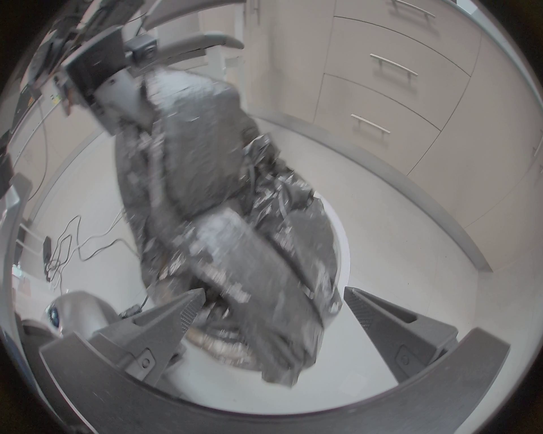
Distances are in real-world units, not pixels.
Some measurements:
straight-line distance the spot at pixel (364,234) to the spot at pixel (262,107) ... 30.8 in
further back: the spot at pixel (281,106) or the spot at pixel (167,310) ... the spot at pixel (281,106)
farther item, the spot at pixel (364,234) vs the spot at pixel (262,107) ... the spot at pixel (262,107)
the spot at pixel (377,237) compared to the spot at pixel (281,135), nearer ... the spot at pixel (377,237)
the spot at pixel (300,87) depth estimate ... 19.0 in
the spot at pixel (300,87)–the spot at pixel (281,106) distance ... 5.6 in
